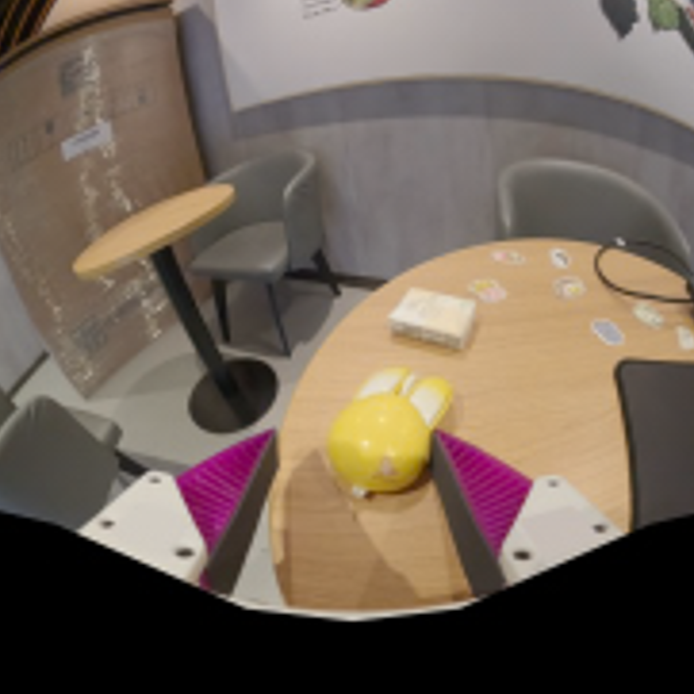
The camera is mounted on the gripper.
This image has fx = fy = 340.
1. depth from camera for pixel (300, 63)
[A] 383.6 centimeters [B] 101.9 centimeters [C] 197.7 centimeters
B
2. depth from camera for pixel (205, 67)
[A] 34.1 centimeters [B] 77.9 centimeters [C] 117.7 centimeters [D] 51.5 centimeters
C
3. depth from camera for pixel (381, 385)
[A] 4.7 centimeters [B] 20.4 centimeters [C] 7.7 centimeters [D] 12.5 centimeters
B
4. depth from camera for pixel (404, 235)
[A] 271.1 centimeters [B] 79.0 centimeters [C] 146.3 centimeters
C
